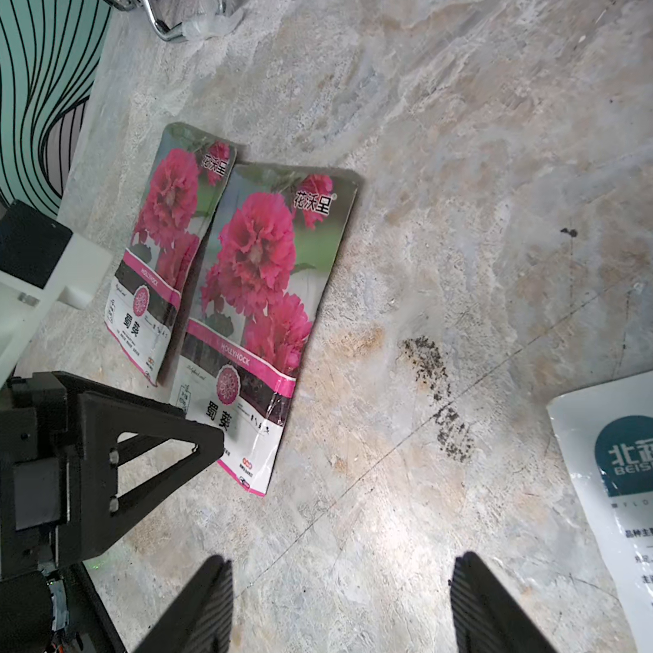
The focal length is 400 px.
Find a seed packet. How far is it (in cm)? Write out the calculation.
Location: (194, 160)
Endpoints: (126, 353), (204, 132)
Size in the image = sqrt((204 - 126)^2 + (353 - 132)^2) = 234 px
True size: about 17.3 cm
Distance = focal length * true size / size in the image = 400 * 17.3 / 234 = 29.6 cm
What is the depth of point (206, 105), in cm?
30.3
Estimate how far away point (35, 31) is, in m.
0.413
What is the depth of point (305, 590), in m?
0.208
